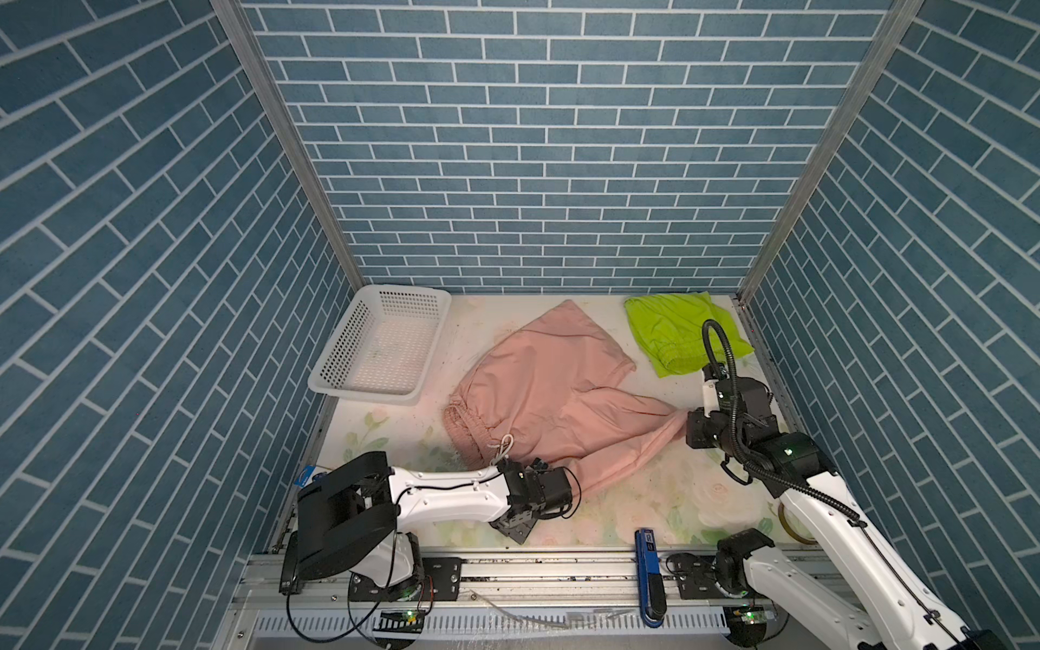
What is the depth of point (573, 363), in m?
1.053
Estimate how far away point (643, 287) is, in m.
1.284
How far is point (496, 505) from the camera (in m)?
0.547
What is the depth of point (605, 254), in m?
1.165
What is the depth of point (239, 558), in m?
0.747
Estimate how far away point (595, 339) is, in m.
1.114
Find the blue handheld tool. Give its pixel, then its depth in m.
(645, 541), 0.766 m
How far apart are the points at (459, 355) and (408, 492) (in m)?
0.657
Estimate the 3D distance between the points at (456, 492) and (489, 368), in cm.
55.5
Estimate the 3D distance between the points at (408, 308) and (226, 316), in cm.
47.3
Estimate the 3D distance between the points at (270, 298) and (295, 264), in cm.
13.2
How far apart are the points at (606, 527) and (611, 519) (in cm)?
1.9
